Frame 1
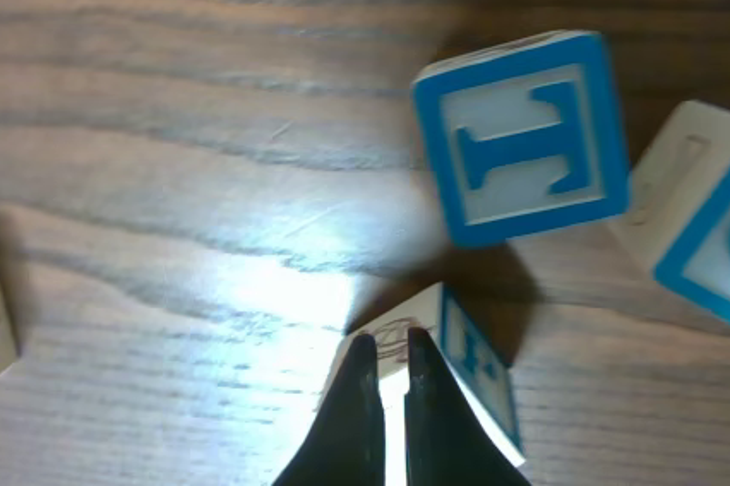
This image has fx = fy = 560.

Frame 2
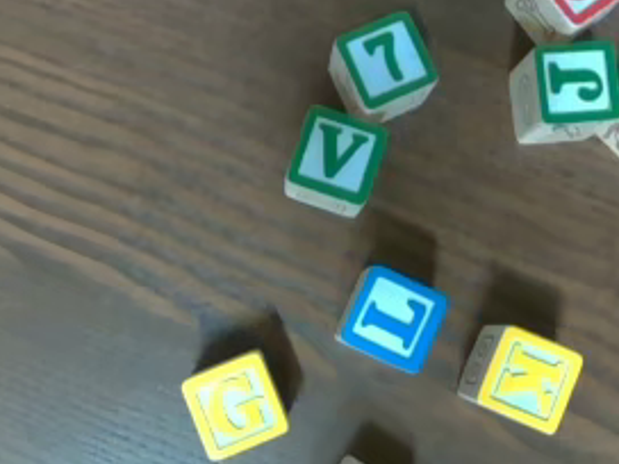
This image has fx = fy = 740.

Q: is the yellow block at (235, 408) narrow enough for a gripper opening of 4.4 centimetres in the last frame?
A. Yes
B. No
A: A
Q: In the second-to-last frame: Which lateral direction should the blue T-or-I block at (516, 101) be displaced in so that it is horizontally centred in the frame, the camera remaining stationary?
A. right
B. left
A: B
